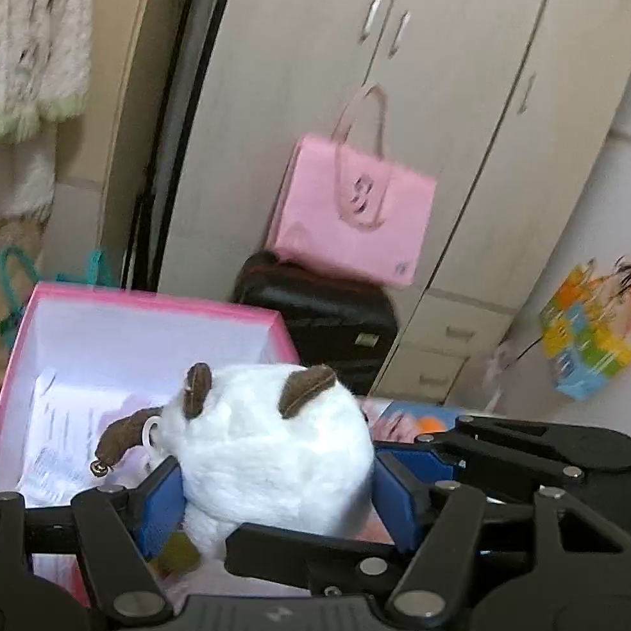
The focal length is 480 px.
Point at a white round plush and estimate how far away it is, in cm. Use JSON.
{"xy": [251, 465], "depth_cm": 13.4}
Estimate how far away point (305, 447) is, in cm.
13.5
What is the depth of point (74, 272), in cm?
122.6
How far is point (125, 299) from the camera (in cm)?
36.5
